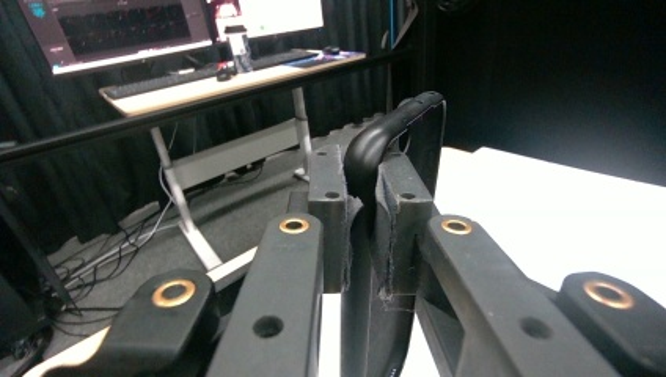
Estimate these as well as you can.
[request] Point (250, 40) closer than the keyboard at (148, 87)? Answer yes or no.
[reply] No
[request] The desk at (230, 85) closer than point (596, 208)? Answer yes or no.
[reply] No
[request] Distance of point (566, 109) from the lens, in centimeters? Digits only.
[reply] 113.8
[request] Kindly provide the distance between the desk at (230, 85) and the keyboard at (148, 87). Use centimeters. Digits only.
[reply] 35.8
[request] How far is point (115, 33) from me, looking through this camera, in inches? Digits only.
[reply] 50.6
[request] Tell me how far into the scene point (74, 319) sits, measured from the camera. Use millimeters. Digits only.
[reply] 1341
